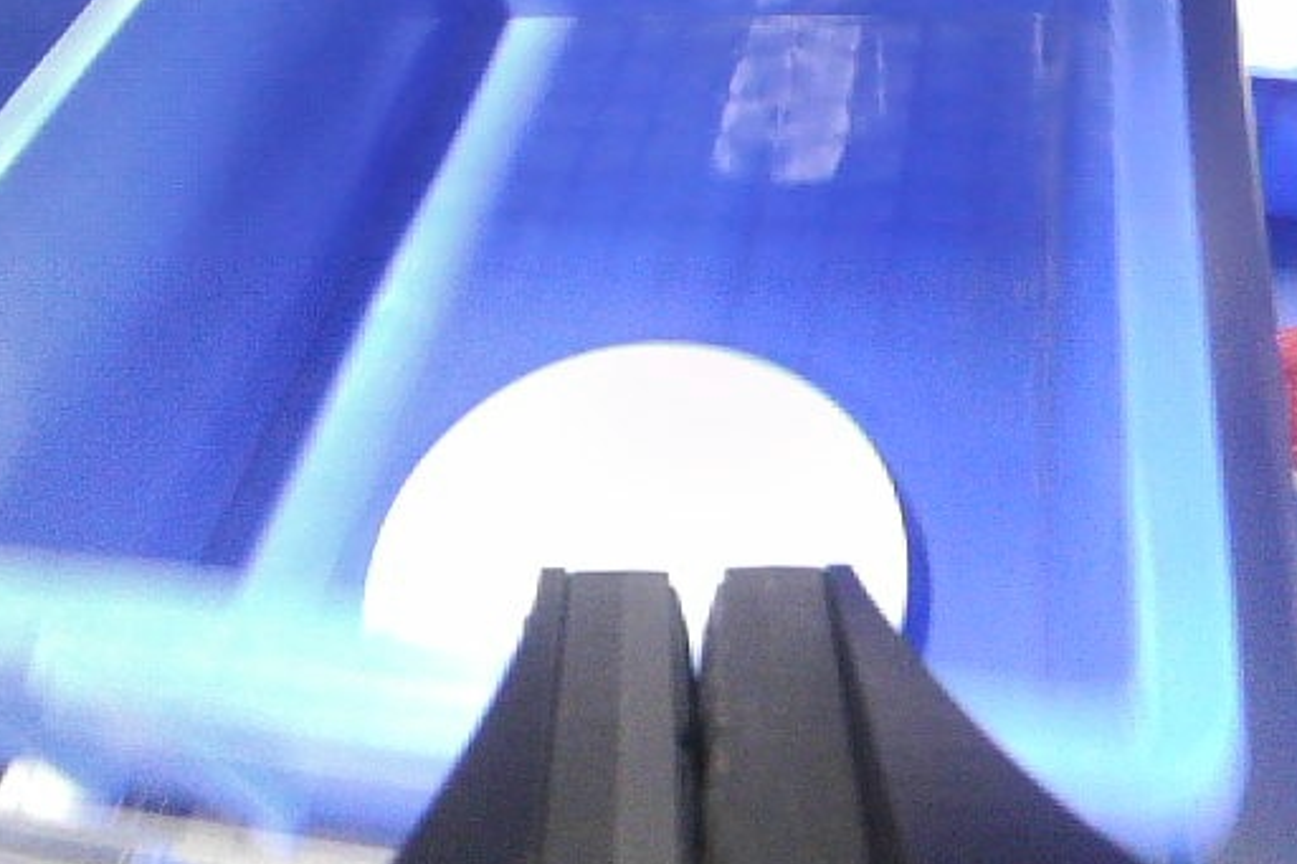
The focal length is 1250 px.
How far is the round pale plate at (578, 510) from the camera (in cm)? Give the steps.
Actual size ≈ 18.0 cm
Opposite edges: (379, 539), (886, 467)
Size in the image = √((886 - 379)² + (539 - 467)²) = 512 px
Distance from the camera = focal length · actual size / size in the image = 1250 · 18.0 / 512 = 43.9 cm
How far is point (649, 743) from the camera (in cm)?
9.0
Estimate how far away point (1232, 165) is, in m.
0.535
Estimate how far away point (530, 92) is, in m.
0.664
